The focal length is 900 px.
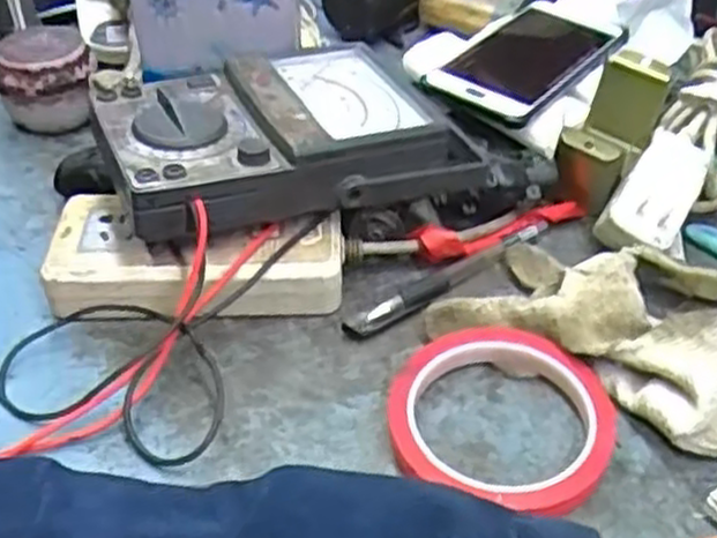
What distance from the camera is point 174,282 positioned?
0.446 metres

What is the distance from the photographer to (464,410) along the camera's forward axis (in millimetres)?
419

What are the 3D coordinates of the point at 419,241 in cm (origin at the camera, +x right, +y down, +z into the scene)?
(3.3, -1.5, 48.5)

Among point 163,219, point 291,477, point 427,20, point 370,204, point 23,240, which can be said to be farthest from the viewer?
point 427,20

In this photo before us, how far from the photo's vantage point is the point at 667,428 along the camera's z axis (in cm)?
38.4

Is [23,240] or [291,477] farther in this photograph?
[23,240]

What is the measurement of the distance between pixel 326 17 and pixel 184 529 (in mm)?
516

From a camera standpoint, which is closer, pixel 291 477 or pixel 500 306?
pixel 291 477

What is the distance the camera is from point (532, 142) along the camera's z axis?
1.845 feet

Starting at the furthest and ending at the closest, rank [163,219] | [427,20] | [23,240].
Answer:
[427,20]
[23,240]
[163,219]

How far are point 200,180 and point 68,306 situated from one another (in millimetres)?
96

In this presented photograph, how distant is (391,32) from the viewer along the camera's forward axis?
70.0cm

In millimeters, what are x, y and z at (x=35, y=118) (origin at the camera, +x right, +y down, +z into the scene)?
(-209, -97, 582)

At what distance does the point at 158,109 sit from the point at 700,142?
296 millimetres

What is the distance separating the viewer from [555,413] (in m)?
0.416

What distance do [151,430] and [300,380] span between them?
7.3 centimetres

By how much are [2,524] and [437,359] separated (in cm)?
21.3

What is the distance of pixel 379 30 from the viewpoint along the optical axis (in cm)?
69.5

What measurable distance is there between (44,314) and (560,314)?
0.853 feet

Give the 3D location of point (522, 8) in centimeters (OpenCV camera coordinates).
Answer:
(11.9, -18.9, 64.9)

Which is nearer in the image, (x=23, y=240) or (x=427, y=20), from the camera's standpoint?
(x=23, y=240)

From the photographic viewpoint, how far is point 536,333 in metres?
0.431

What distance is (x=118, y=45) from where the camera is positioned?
2.151 feet
